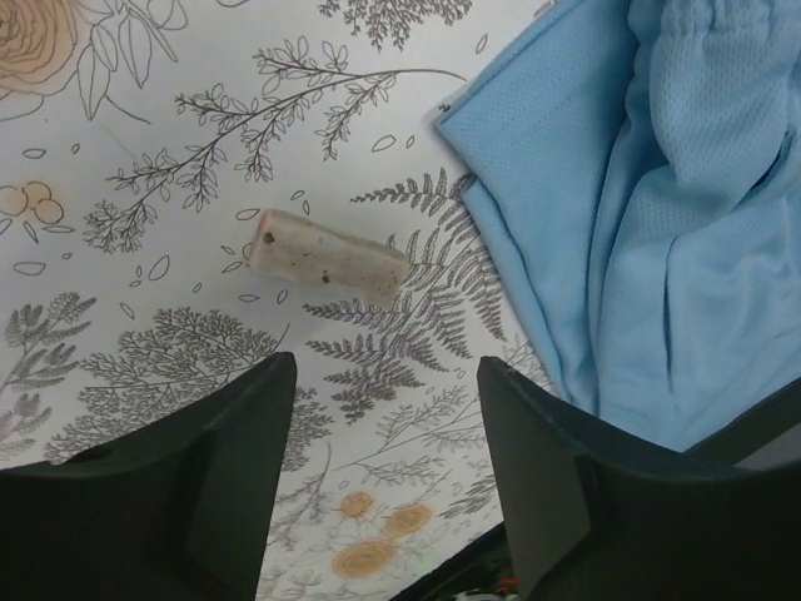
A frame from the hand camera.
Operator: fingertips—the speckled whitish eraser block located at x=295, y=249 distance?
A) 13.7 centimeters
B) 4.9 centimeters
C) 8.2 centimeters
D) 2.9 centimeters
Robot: B) 4.9 centimeters
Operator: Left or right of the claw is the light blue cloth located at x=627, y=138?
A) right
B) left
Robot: A) right
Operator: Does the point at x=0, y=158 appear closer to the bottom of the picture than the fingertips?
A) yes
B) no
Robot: B) no
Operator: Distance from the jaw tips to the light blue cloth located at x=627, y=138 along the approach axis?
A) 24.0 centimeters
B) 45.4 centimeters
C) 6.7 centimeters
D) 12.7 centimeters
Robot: C) 6.7 centimeters
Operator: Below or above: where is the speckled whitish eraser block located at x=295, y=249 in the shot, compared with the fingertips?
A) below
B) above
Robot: B) above
